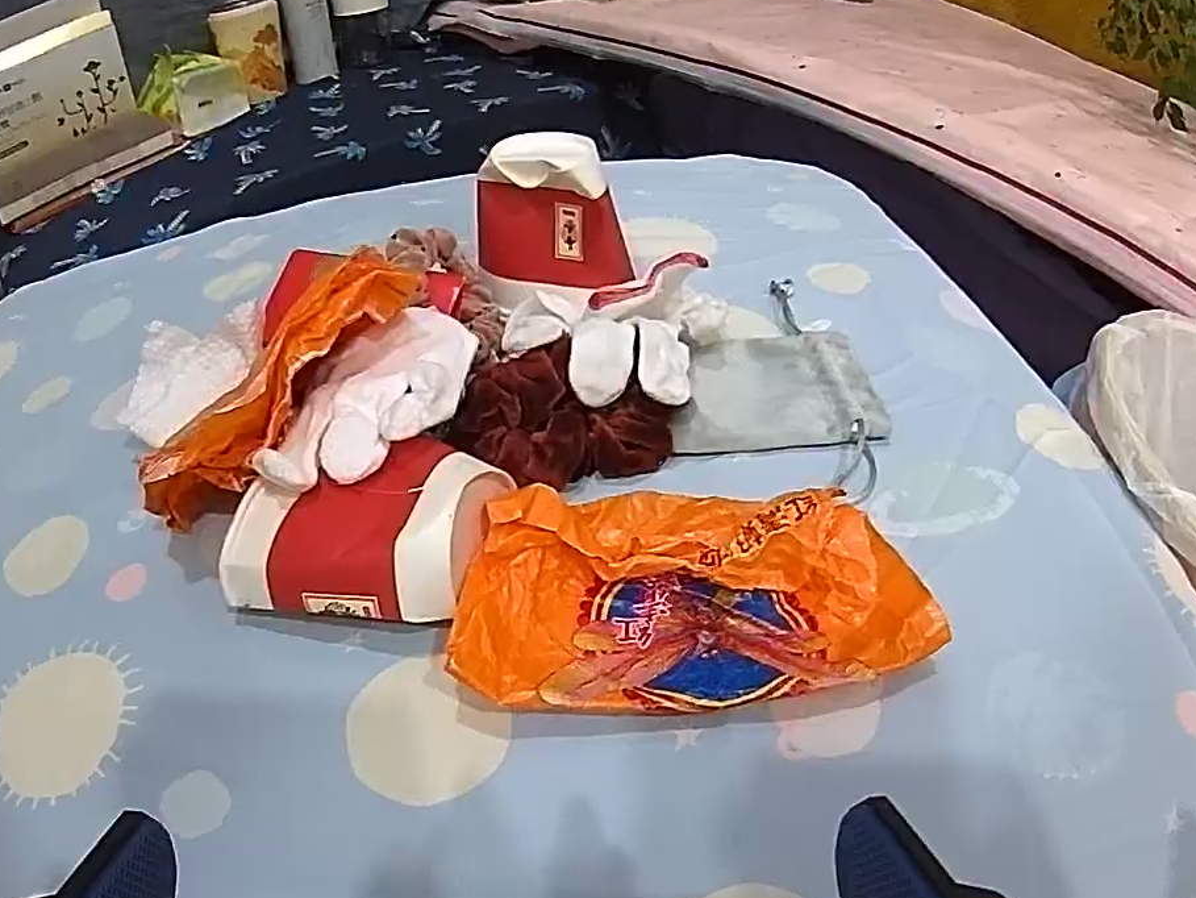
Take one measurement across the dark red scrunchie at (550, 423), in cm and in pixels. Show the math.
Actual span: about 7.6 cm
Edge pixels: (474, 369), (650, 471)
Apparent span = sqrt((650 - 474)^2 + (471 - 369)^2) = 203 px
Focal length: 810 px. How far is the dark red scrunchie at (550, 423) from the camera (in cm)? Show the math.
Distance from the camera = focal length * actual span / apparent span = 810 * 7.6 / 203 = 30.3 cm
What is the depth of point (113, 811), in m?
0.231
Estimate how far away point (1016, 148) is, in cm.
43.4
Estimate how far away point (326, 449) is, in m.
0.266
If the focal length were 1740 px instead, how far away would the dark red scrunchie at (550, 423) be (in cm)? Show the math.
Distance from the camera = focal length * actual span / apparent span = 1740 * 7.6 / 203 = 65.1 cm
